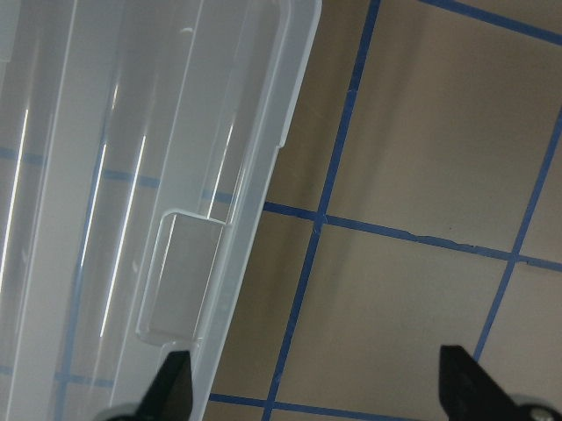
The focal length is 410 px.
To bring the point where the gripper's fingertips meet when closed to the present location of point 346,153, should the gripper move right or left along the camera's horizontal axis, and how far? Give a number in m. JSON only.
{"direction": "right", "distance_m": 0.055}

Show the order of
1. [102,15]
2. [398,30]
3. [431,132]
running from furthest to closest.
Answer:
1. [431,132]
2. [398,30]
3. [102,15]

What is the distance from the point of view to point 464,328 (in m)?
0.50

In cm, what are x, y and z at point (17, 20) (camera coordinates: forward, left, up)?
(36.6, 24.0, 17.2)

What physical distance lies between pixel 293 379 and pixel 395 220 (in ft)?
0.74

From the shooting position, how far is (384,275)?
0.47m

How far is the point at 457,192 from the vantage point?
0.45 m

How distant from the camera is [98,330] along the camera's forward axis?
447mm

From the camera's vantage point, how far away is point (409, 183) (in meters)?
0.45

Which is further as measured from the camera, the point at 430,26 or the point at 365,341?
the point at 365,341

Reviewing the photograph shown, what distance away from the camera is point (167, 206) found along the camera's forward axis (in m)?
0.42

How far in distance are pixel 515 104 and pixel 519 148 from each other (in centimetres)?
4.8

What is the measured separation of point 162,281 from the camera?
0.44 metres

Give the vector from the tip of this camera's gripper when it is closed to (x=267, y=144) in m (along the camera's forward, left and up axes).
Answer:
(0.063, 0.020, 0.094)

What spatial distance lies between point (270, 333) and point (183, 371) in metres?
0.35

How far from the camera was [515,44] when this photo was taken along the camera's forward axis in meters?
0.42

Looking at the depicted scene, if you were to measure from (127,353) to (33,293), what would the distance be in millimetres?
119

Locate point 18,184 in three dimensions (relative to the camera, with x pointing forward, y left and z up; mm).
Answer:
(401, 261, 26)

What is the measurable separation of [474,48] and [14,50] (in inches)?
17.52

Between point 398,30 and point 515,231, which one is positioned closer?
point 398,30

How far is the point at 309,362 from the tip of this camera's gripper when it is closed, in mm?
349

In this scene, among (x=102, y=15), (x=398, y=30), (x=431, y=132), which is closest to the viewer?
(x=102, y=15)

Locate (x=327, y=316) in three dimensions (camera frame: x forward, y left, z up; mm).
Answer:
(473, -51, -123)

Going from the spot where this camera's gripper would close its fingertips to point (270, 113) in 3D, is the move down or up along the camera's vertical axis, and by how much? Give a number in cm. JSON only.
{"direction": "up", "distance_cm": 11.0}

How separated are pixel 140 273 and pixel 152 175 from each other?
0.351ft

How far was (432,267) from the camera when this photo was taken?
0.47 metres

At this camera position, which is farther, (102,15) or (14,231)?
(14,231)
